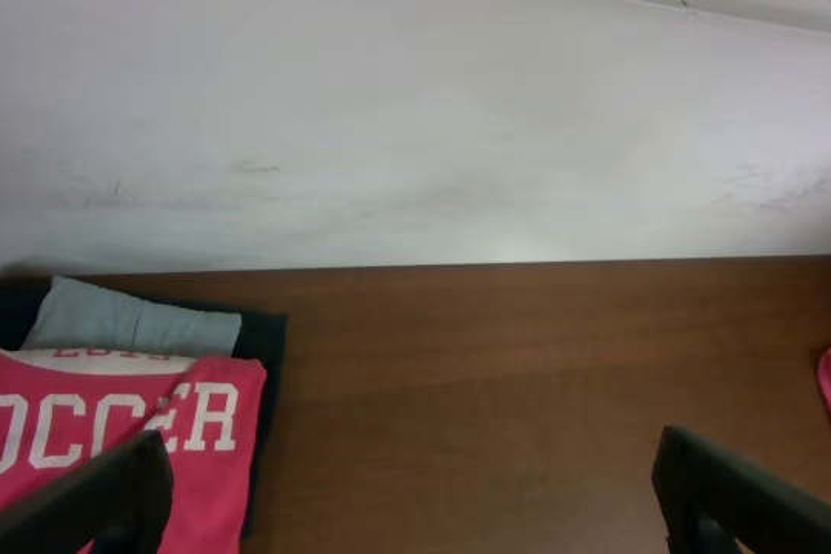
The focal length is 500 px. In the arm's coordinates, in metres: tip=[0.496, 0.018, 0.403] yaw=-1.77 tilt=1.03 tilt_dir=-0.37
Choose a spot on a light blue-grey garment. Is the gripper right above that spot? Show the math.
Light blue-grey garment: pixel (93, 317)
Going straight down, the gripper lands at: (287, 553)
Gap right in the picture ≈ -0.180 m
Gap up in the picture ≈ 0.158 m
Picture right, in the arm's axes = (cos(yaw), sin(yaw)) = (cos(-1.77), sin(-1.77)) = (-0.198, -0.980)
Picture up, in the arm's axes = (-sin(yaw), cos(yaw)) = (0.980, -0.198)
Move = gap right × picture right + gap up × picture up = -0.180 × (-0.198, -0.980) + 0.158 × (0.980, -0.198) = (0.190, 0.145) m
New position = tip + move = (0.496, 0.018) + (0.190, 0.145) = (0.686, 0.163) m
Length of the move = √(0.190² + 0.145²) = 0.239 m
Lined up (within 0.02 m)? 0.239 ≥ 0.02, so no
